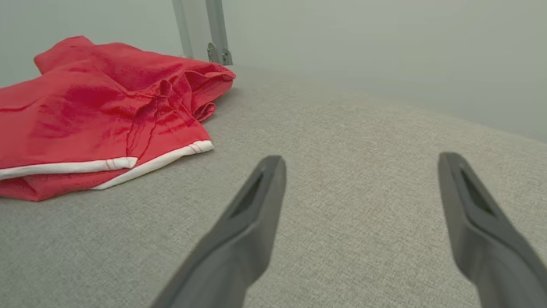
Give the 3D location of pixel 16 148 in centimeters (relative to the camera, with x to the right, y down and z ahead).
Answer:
(-21.5, -0.5, 36.9)

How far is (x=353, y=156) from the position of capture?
36.2 cm

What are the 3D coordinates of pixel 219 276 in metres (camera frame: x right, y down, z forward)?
(-0.009, 0.022, 0.075)

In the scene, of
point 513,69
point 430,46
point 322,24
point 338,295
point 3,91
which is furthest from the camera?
point 322,24

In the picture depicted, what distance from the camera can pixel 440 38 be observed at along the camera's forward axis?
2.202ft

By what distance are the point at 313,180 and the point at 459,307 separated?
0.16m

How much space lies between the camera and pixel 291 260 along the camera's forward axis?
26.8 centimetres

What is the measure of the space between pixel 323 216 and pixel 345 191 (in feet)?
0.12

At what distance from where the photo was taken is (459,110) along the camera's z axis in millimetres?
702

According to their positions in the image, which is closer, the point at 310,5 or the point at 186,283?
the point at 186,283

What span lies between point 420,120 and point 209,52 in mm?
838

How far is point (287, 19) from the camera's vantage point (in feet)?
3.02

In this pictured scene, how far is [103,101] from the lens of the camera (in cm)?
45.1

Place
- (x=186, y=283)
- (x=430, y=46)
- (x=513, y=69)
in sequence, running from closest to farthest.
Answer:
(x=186, y=283) → (x=513, y=69) → (x=430, y=46)

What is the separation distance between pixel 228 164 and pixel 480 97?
526mm

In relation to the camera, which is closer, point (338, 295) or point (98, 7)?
point (338, 295)

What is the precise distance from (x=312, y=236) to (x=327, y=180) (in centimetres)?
6.6

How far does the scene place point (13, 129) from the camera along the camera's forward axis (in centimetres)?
38.5

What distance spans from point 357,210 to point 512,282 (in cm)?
23.6

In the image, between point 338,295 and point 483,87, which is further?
point 483,87

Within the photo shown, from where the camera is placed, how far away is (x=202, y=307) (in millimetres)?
69

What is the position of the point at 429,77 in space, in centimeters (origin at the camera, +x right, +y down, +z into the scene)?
(30.8, -15.2, 71.8)

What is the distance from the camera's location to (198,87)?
0.47 m
